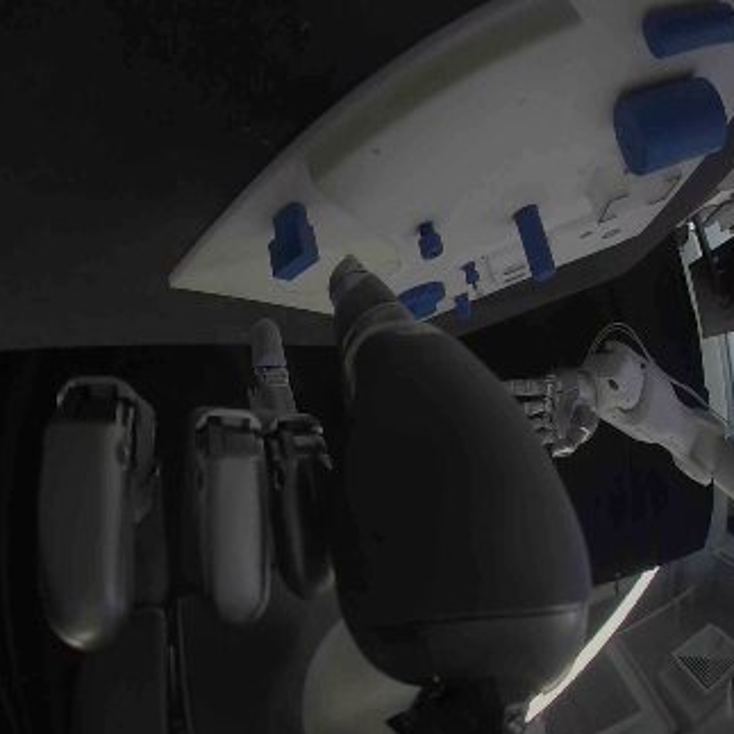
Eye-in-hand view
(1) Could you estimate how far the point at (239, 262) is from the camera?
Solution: 6.6 inches
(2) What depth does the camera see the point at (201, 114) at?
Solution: 3.3 inches
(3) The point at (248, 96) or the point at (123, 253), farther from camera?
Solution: the point at (123, 253)
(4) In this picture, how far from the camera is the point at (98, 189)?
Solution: 3.4 inches
